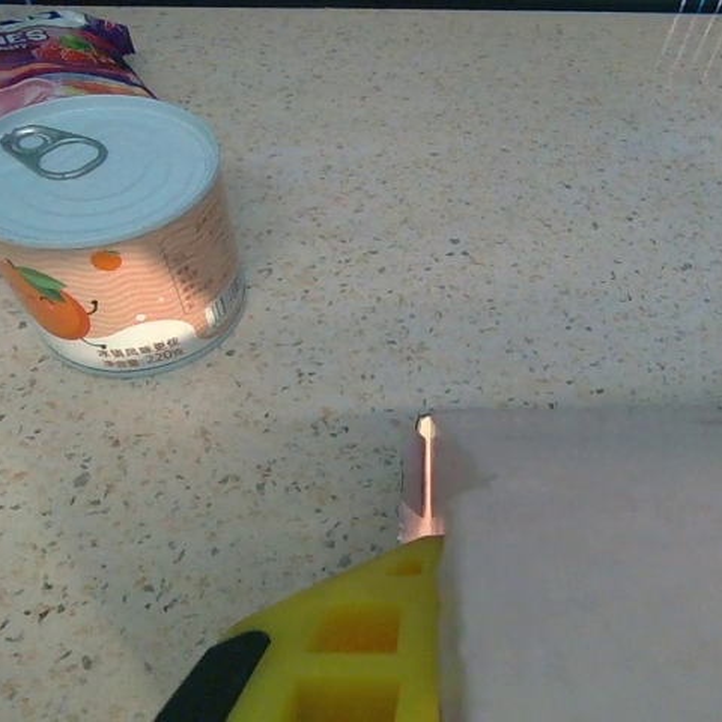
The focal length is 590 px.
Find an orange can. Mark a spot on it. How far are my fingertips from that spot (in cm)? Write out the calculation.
Where the fingertips would meet: at (453, 575), depth ≈ 9.3 cm
Orange can: at (109, 226), depth ≈ 16.4 cm
Forward = object depth − fingertip depth = 16.4 − 9.3 = 7.1 cm
Right of the fingertips ≈ -9.6 cm
Down from the fingertips ≈ -7.2 cm
Total distance = √(forward² + right² + down²) = √(7.1² + (-9.6)² + (-7.2)²) = 13.9 cm
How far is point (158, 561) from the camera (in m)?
0.166
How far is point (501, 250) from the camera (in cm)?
26.6
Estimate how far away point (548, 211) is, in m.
0.287
